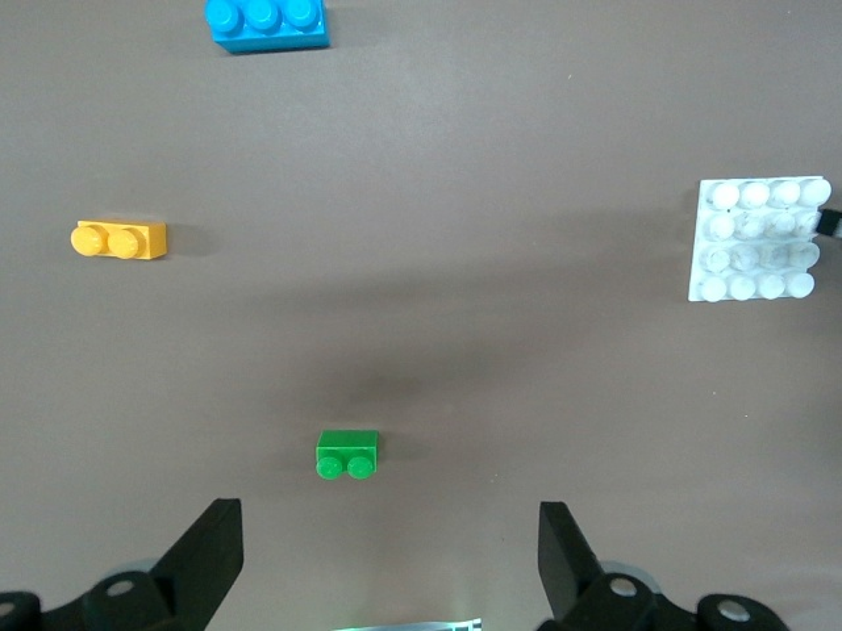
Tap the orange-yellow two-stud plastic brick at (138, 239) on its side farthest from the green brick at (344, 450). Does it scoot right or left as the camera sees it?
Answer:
right
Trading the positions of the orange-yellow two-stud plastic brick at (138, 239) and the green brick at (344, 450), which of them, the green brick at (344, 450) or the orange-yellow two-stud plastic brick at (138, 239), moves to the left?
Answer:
the green brick
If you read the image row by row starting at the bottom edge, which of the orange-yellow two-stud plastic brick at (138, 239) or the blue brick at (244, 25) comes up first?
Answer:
the orange-yellow two-stud plastic brick
